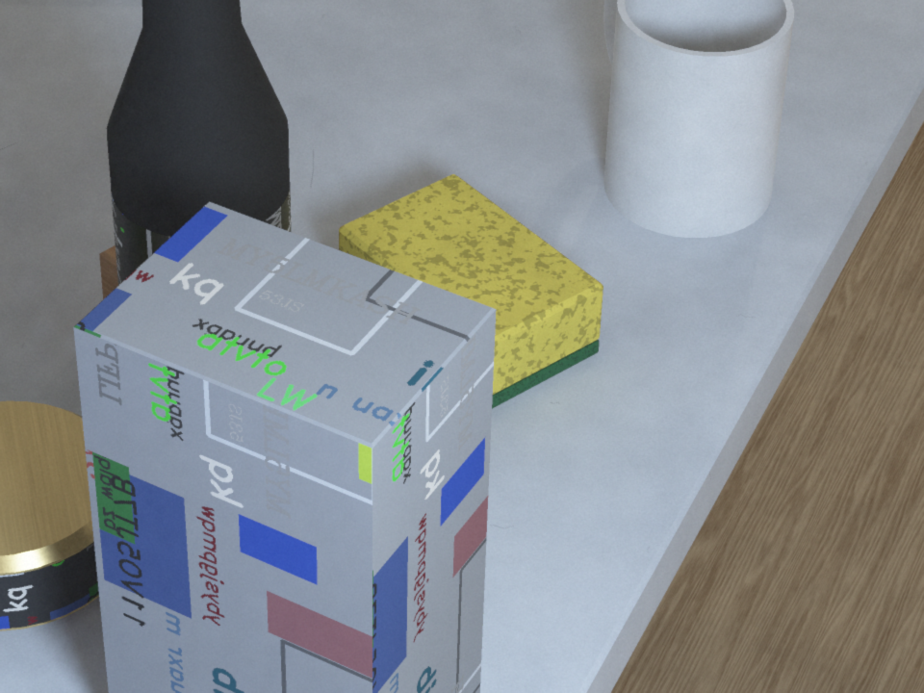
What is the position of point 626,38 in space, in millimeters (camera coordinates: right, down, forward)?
(64, -120, 1004)

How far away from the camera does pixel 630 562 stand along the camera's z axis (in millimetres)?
900

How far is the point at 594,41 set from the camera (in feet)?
3.768

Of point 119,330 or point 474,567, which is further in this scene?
point 474,567

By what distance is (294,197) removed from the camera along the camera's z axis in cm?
105.6

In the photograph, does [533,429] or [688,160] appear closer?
[533,429]

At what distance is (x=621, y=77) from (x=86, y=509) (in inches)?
11.47

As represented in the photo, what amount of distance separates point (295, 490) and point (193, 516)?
0.146 feet

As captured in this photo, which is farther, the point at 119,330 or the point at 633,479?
the point at 633,479

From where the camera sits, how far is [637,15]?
1.038 metres

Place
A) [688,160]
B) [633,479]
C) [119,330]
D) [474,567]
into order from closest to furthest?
1. [119,330]
2. [474,567]
3. [633,479]
4. [688,160]

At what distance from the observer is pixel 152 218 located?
84.5 cm

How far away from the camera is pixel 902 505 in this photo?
2101 millimetres

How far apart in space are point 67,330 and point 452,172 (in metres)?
0.181

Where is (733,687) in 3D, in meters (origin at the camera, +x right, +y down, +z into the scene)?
(0.205, 0.257, 1.945)

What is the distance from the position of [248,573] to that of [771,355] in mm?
308

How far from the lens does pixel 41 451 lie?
884mm

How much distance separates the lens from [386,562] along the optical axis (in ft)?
2.378

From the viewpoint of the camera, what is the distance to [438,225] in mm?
988

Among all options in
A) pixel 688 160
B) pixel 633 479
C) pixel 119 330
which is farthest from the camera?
pixel 688 160

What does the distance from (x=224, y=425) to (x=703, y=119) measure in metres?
0.349

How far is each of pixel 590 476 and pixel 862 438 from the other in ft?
4.145

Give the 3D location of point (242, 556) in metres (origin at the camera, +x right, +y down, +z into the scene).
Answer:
(-0.063, 0.061, 0.744)
